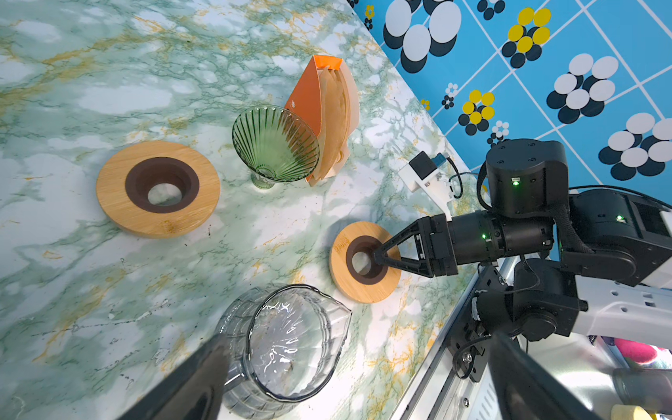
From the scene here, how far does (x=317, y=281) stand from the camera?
34.0 cm

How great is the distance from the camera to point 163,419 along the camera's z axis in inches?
2.77

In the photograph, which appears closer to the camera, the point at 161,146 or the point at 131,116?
the point at 161,146

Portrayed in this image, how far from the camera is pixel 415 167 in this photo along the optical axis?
341 millimetres

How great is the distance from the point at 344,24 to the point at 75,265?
63.6cm

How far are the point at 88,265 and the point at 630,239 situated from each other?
485 mm

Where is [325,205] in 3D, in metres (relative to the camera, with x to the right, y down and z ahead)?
(-0.012, -0.008, 0.392)

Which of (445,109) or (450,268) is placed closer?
(450,268)

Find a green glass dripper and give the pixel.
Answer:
(276,142)

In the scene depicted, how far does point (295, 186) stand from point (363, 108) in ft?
0.782

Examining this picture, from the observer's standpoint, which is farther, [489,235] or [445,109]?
[445,109]

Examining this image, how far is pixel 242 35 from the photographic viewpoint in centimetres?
45.0

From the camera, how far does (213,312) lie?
11.10 inches

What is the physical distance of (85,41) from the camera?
329mm

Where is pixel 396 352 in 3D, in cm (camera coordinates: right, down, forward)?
(8.1, 17.1, 34.9)

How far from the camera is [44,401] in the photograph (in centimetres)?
21.8

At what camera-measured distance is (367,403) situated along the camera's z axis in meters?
0.310

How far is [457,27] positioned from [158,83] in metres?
0.596

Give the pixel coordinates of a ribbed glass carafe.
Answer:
(286, 352)
